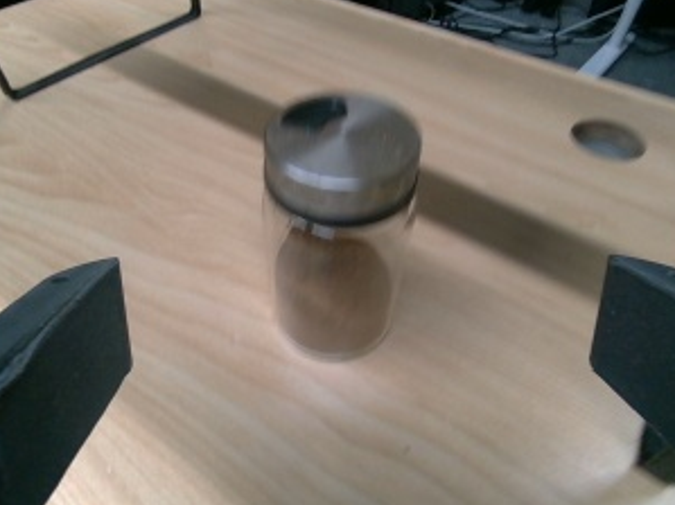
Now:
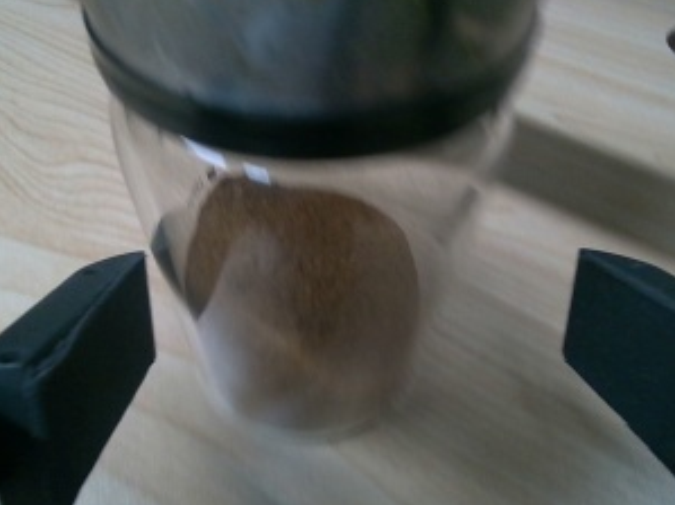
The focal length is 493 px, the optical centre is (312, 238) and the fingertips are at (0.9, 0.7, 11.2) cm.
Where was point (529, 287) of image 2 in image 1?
[457, 288]
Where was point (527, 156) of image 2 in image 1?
[464, 212]
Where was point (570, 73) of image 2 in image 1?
[501, 154]
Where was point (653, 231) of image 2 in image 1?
[537, 257]
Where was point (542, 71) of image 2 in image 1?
[484, 153]
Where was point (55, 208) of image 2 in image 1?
[183, 241]
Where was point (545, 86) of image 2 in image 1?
[484, 164]
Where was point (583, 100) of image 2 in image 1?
[507, 173]
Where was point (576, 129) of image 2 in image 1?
[499, 193]
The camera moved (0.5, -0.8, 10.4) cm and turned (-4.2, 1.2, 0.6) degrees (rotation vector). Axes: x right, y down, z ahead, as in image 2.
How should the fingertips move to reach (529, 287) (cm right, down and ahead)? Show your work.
Same point in image 1: (457, 288)
Lens distortion: small
Corrected for the turn = (457, 288) rotated by (4.2, -1.2, -0.6) degrees = (446, 250)
Disparity in x = 446 - 529 = -83 px
Pixels from centre = 446 - 312 = 134 px
Depth = (focal length * move right - pixels from centre * move ahead) / disparity = (493 * 0.5 - 134 * 10.4) / (-83) = (246.5 - 1393.6) / (-83) = -1147.1 / (-83) = 13.8 cm
Right of the camera = (x - centre x) * depth / focal length = (529 - 312) * 13.8 / 493 = 6.1 cm
Down from the camera = (y - centre y) * depth / focal length = (287 - 238) * 13.8 / 493 = 1.4 cm
From the fingertips = (right, down, depth) - fingertips = (6.1, 1.4, 13.8) - (0.9, 0.7, 11.2) = (5.2, 0.7, 2.6) cm
If I closed now, would that point be between the fingertips? no
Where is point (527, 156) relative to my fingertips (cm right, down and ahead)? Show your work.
Same point in image 1: (464, 212)
Lens distortion: small
Corrected for the turn = (464, 212) rotated by (4.2, -1.2, -0.6) degrees = (453, 174)
Disparity in x = 453 - 527 = -74 px
Pixels from centre = 453 - 312 = 141 px
Depth = (focal length * move right - pixels from centre * move ahead) / disparity = (493 * 0.5 - 141 * 10.4) / (-74) = (246.5 - 1466.4) / (-74) = -1219.9 / (-74) = 16.5 cm
Right of the camera = (x - centre x) * depth / focal length = (527 - 312) * 16.5 / 493 = 7.2 cm
Down from the camera = (y - centre y) * depth / focal length = (156 - 238) * 16.5 / 493 = -2.7 cm
From the fingertips = (right, down, depth) - fingertips = (7.2, -2.7, 16.5) - (0.9, 0.7, 11.2) = (6.3, -3.4, 5.3) cm
If I closed now, would that point be between the fingertips? no
